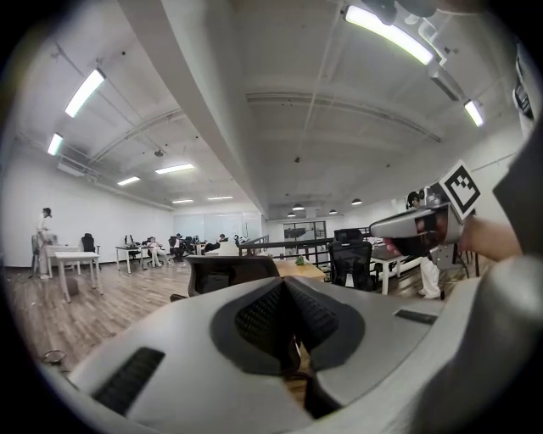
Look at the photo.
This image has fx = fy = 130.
The camera is separated from the surface at (304, 155) by 360 centimeters.
Straight-line distance, the surface at (304, 155) to the surface at (239, 228): 395 centimeters.
Measured in 3D, the distance from the surface at (171, 272) to the surface at (226, 99) is 445 centimeters.
The surface at (186, 280) sits 262 centimeters from the camera.
The distance between the lens and the surface at (171, 272) is 304 centimeters.
From where the picture was taken, the surface at (239, 228) is about 554 centimeters away.
In the comparison between the surface at (226, 99) and the surface at (229, 193), the closer to the camera is the surface at (226, 99).
The range from the camera to the surface at (178, 155) is 307 centimeters.
